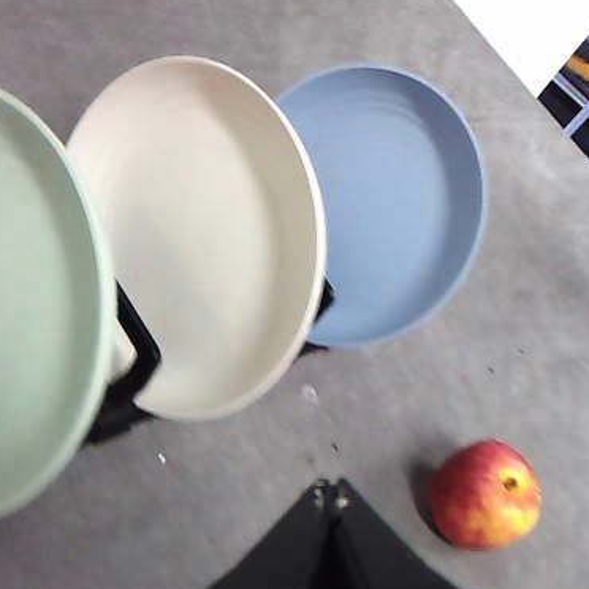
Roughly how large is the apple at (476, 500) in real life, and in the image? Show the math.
True size: about 7.8 cm
Edges: (434, 522), (534, 472)
Size in pixels = sqrt((534 - 434)^2 + (522 - 472)^2) = 112 px
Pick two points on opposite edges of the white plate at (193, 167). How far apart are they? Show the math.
True size: about 19.2 cm
Edges: (163, 59), (256, 398)
Size in pixels = sqrt((256 - 163)^2 + (398 - 59)^2) = 352 px
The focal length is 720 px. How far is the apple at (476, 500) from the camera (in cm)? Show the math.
Depth = focal length * true size / size in pixels = 720 * 7.8 / 112 = 50.1 cm
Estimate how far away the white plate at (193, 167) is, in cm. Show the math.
Depth = focal length * true size / size in pixels = 720 * 19.2 / 352 = 39.3 cm
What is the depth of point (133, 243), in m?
0.438
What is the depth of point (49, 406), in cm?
32.6
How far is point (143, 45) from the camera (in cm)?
66.3
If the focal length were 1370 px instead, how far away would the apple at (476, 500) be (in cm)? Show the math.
Depth = focal length * true size / size in pixels = 1370 * 7.8 / 112 = 95.4 cm
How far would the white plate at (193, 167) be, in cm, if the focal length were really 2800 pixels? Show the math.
Depth = focal length * true size / size in pixels = 2800 * 19.2 / 352 = 152.7 cm
